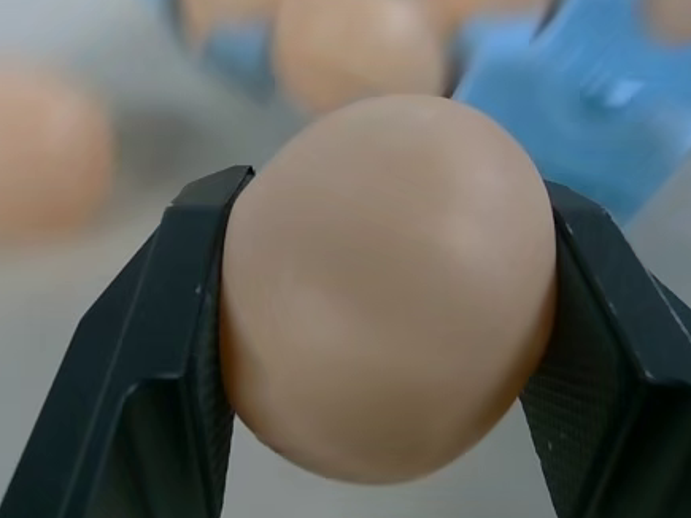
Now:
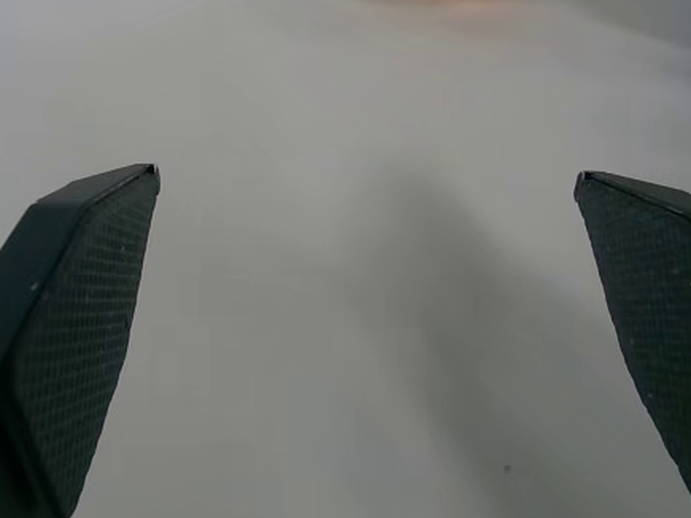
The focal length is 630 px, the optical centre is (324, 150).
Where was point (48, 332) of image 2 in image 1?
on the gripper
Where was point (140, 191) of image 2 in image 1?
on the gripper
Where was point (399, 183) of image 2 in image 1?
out of view
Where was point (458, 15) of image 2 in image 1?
[17, 263]
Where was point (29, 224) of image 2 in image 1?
on the gripper
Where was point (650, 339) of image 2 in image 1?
on the gripper
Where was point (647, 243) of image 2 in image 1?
on the gripper
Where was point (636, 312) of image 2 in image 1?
on the gripper
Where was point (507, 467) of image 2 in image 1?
out of view
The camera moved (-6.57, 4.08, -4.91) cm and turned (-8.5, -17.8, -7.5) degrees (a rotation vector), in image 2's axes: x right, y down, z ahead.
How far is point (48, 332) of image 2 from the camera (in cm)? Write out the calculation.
Same point in image 1: it moves with the camera, so can't triangulate
Depth by eye ≈ 6.3 cm
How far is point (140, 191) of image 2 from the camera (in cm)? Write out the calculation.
Same point in image 1: it moves with the camera, so can't triangulate
Depth by eye ≈ 9.5 cm
